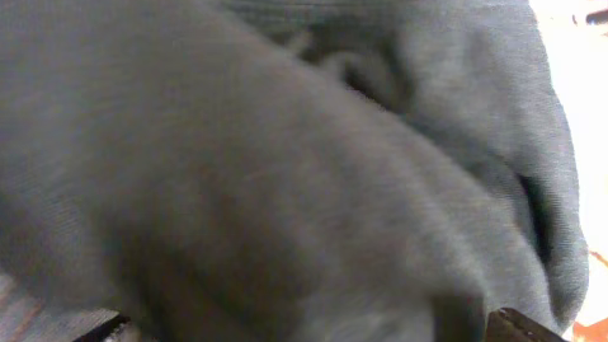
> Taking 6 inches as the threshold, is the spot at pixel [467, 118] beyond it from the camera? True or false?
false
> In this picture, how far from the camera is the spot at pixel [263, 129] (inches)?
Approximately 3.4 inches.
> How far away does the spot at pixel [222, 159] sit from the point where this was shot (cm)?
Depth: 8.6 centimeters.
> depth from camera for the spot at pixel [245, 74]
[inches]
Somewhere near 3.4 inches.
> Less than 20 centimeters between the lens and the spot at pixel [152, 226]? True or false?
true
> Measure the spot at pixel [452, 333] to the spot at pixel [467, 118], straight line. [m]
Estimated: 0.051 meters.
